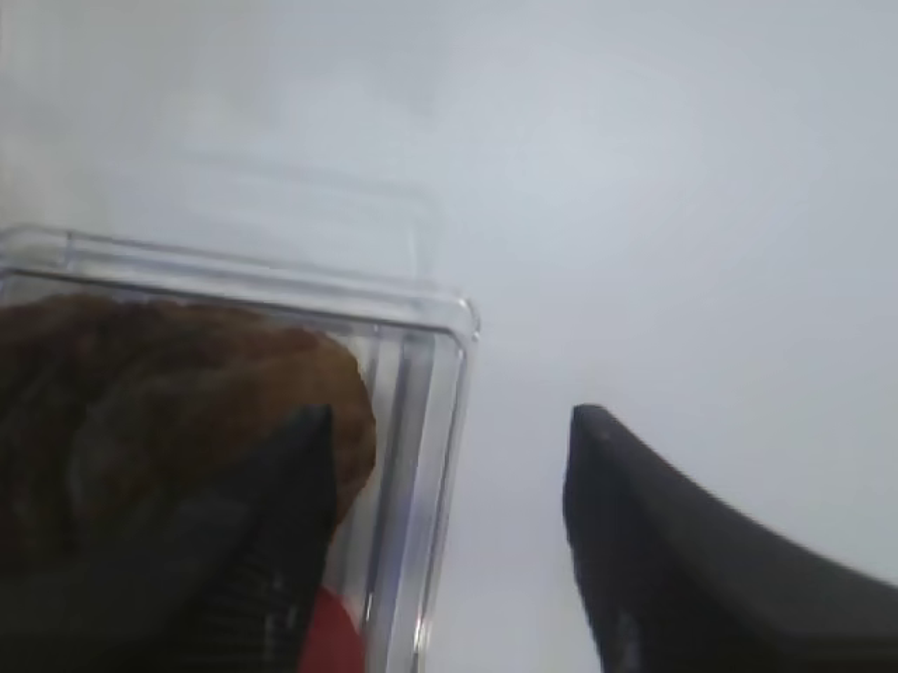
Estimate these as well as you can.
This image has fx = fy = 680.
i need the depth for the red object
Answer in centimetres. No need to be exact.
23 cm

